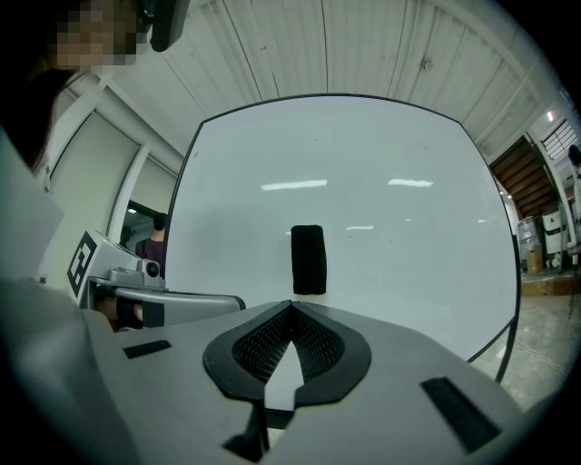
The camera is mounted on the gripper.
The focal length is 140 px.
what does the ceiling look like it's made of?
corrugated metal, it seems
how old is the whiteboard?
can't tell from the photo
Tell me whether the eraser located at (309,260) is closer to the camera than the spot at (270,331). Write 1 for yes and 0 for no.
0
What depth would a depth sensor at the camera report for the spot at (390,219)?
23.7 centimetres
Please report the distance between the lens and the spot at (280,237).
26.6 centimetres
From where this photo was taken, how far away is the spot at (218,270)?
27.9 centimetres
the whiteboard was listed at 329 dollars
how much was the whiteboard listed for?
329 dollars
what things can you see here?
whiteboard, black block, gripper, people, metal ceiling
